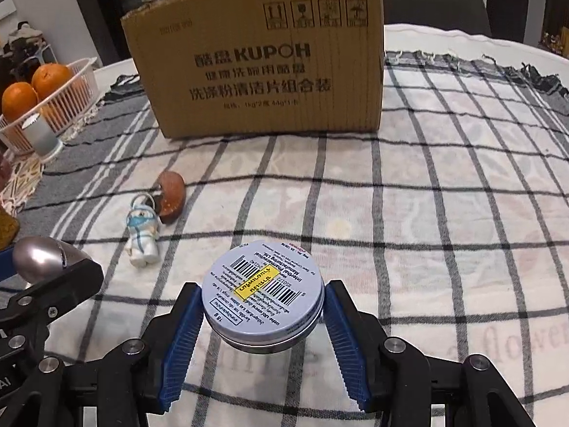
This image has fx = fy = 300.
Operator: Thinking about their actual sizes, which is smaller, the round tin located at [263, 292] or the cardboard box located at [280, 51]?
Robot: The round tin
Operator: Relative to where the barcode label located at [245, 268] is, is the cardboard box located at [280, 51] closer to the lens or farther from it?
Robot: Farther
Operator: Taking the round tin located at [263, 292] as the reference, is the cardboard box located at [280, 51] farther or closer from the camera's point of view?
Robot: Farther
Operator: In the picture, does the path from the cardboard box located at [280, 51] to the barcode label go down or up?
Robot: Down
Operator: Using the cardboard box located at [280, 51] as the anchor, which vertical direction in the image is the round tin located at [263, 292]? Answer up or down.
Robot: Down
